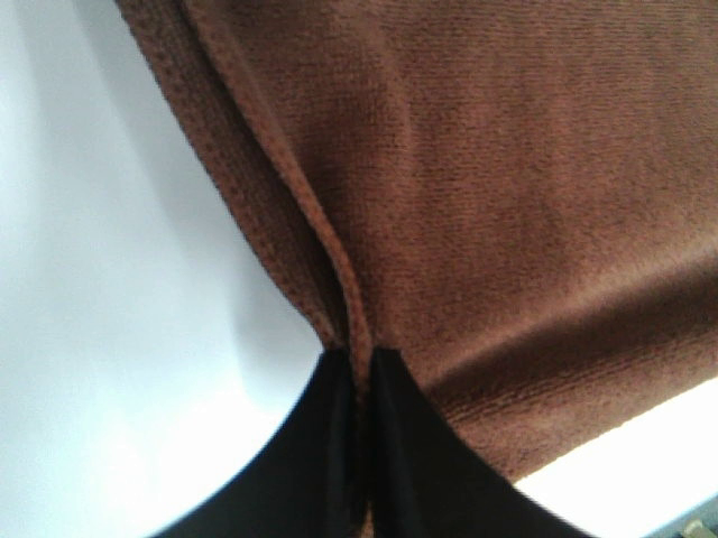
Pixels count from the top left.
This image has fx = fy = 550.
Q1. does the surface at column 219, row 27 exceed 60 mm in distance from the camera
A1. yes

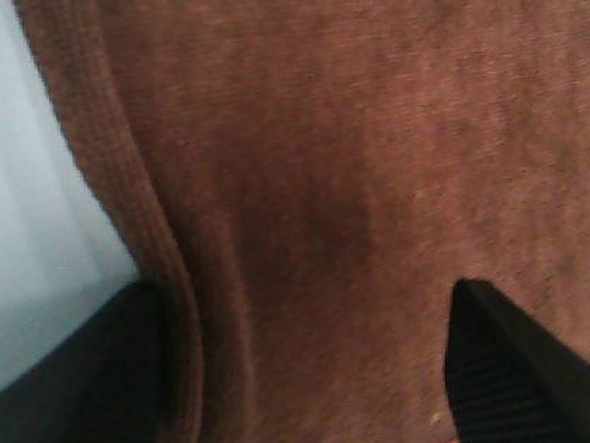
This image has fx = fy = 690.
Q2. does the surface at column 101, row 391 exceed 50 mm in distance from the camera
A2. yes

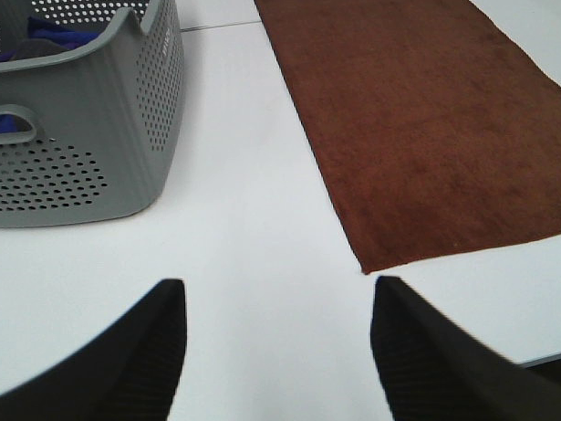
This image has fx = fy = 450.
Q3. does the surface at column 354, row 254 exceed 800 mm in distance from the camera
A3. no

